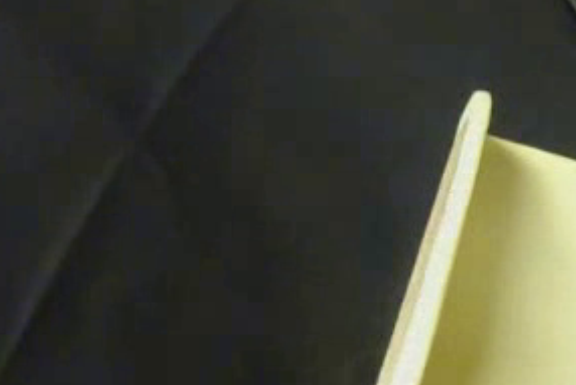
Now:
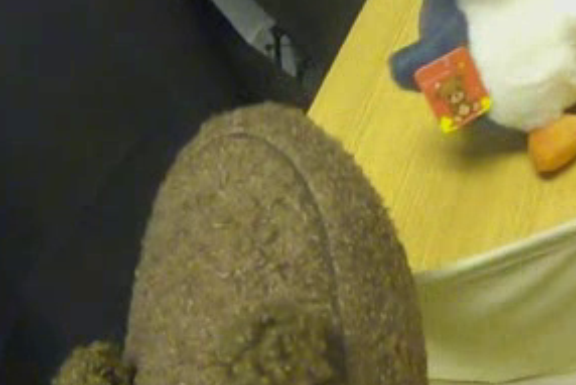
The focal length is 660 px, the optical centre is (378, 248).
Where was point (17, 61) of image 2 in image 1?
[400, 43]
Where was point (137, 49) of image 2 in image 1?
[519, 41]
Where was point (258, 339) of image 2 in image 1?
moved
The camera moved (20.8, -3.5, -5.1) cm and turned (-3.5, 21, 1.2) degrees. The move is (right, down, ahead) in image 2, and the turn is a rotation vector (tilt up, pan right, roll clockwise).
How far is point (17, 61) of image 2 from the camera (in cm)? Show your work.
Match in image 1: (400, 43)
Lens distortion: too large to triangulate
Depth by eye ≈ 67.9 cm
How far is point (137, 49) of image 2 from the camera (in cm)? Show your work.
Match in image 1: (519, 41)
Lens distortion: too large to triangulate
Depth by eye ≈ 81.5 cm
